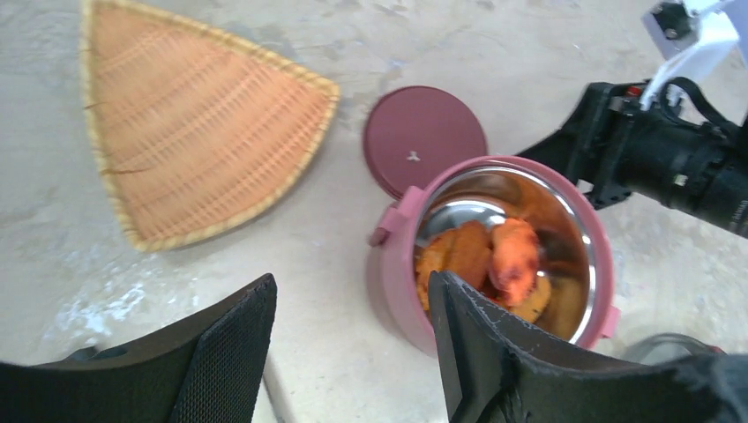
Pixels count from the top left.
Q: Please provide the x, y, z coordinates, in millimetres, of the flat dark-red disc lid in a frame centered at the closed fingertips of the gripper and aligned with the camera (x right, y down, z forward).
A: (57, -101, 266)
